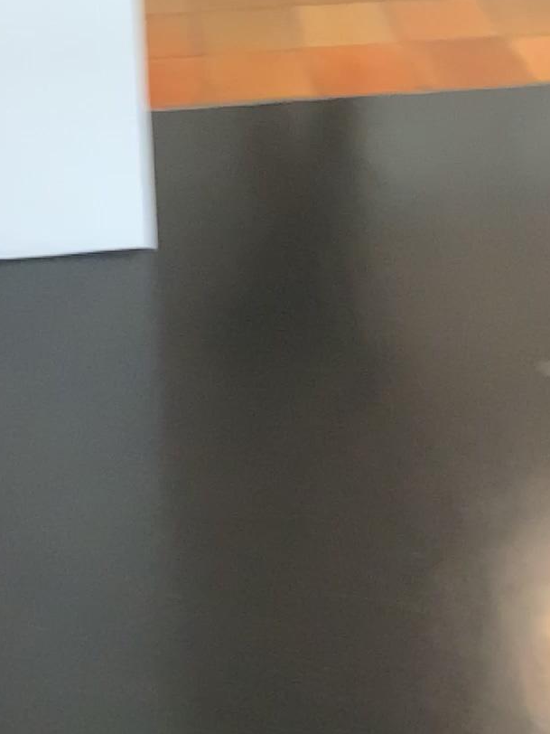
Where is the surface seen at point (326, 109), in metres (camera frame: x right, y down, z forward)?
(0.11, -0.56, 3.08)

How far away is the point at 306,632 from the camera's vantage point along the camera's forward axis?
193 centimetres

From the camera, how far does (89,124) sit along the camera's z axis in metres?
2.48

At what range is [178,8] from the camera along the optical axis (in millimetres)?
3527

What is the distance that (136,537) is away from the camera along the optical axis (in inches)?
81.1

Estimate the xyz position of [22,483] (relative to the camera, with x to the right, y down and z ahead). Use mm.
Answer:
(-372, 168, 2148)

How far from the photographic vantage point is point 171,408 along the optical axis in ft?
7.51

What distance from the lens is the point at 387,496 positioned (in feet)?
7.00

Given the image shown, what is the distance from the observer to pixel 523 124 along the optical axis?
303 cm

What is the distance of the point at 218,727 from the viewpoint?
5.94ft

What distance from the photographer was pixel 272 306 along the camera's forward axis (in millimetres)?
2509
